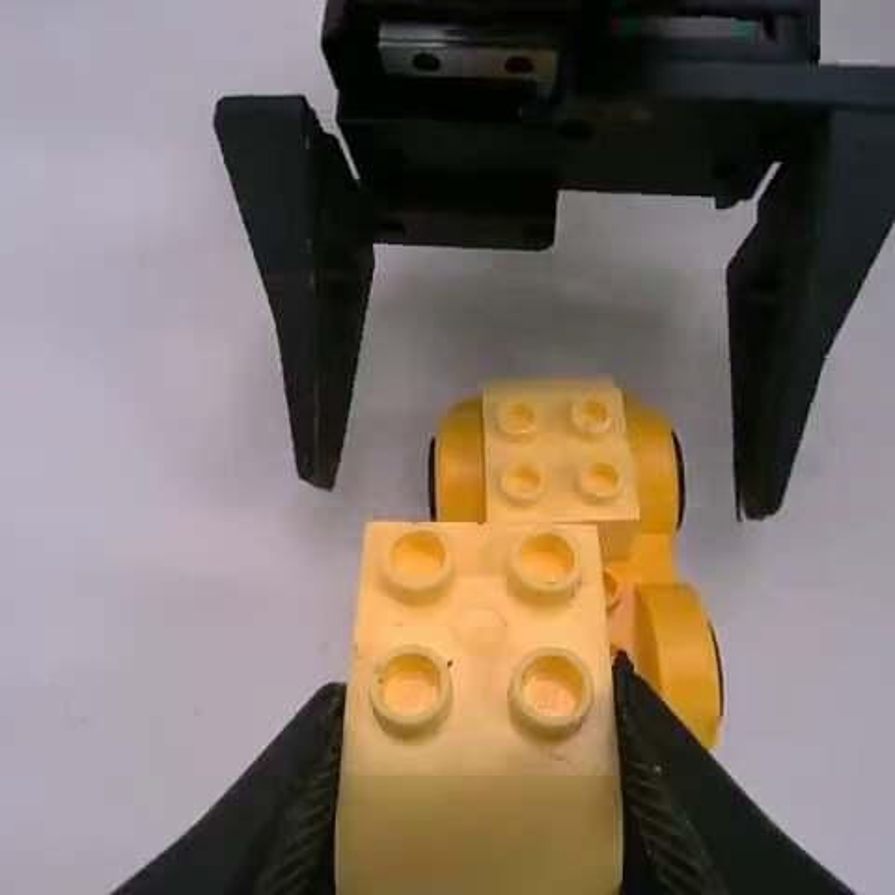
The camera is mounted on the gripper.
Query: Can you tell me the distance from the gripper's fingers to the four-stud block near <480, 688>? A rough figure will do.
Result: about 0.01 meters
